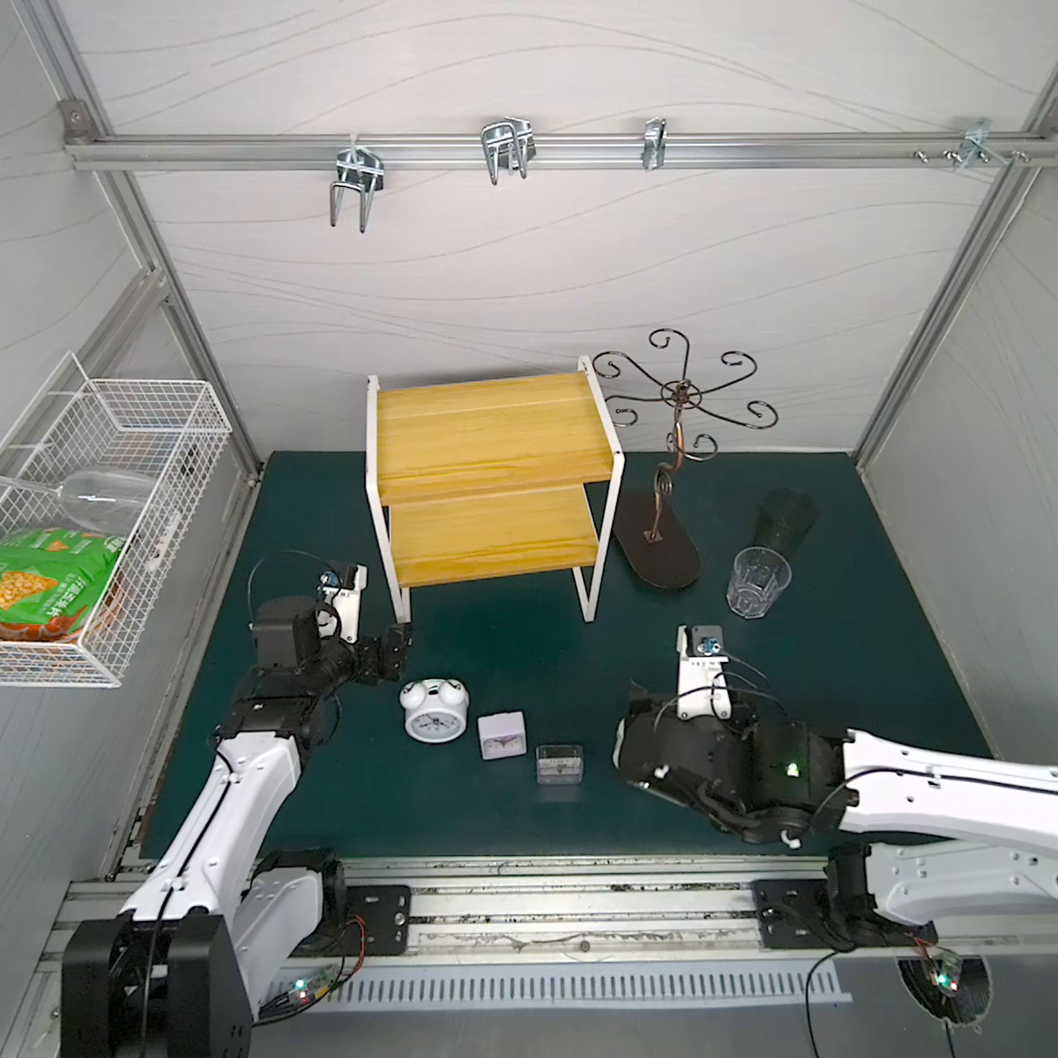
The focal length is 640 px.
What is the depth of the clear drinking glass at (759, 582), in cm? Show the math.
Opposite edges: (752, 618), (766, 547)
True span ≈ 11.3 cm
Span in pixels = √((766 - 752)² + (618 - 547)²) = 72 px
Distance = focal length · true span / span in pixels = 640 · 11.3 / 72 = 100.4 cm
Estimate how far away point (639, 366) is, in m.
0.901
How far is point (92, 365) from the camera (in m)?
0.785
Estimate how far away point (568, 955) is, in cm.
72.8
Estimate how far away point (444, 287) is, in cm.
99.7
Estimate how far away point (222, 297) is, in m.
0.997
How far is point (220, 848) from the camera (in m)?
0.465
